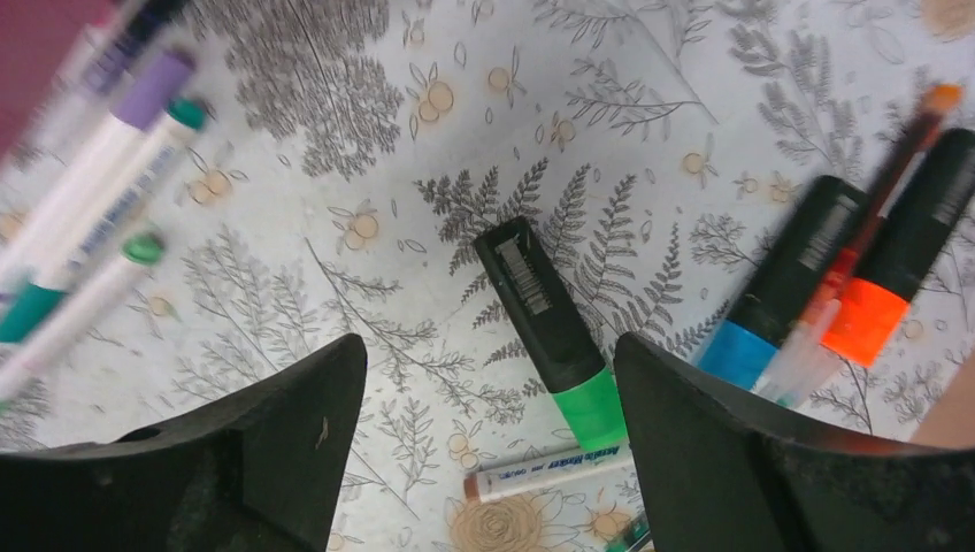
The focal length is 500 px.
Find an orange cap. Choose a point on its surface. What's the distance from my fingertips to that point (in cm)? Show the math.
Where the fingertips would meet: pixel (489, 343), depth ≈ 14.9 cm
Orange cap: pixel (872, 313), depth ≈ 21.1 cm
Forward = object depth - fingertip depth = 21.1 - 14.9 = 6.2 cm
Right of the fingertips ≈ 16.4 cm
Down from the fingertips ≈ -0.5 cm
Distance = sqrt(forward^2 + right^2 + down^2) = sqrt(6.2^2 + 16.4^2 + (-0.5)^2) = 17.5 cm
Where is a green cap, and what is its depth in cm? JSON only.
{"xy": [590, 407], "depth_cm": 21.0}
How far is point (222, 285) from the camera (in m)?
0.207
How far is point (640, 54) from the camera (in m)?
0.200
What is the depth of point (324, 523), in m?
0.114
